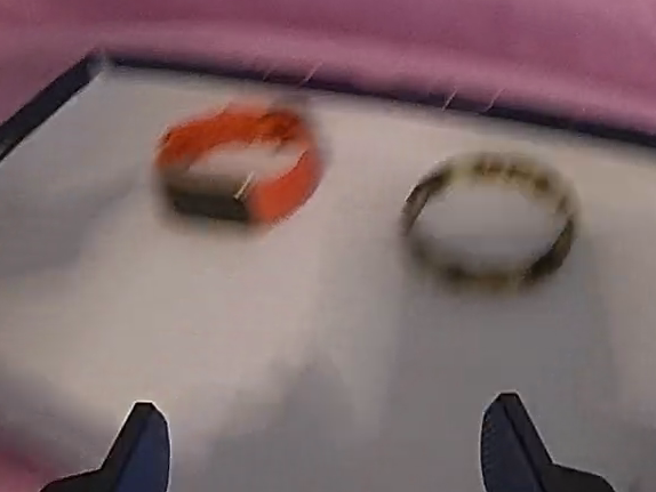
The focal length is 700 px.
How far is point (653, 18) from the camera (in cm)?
27.5
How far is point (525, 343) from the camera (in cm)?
20.9
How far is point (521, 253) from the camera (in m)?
0.234
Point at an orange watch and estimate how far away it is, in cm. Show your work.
Pixel: (193, 192)
Edge pixels: (156, 164), (321, 164)
Apparent size = 321 - 156 = 165 px
Physical size ~ 6.4 cm
Depth = focal length * physical size / apparent size = 700 * 6.4 / 165 = 27.2 cm
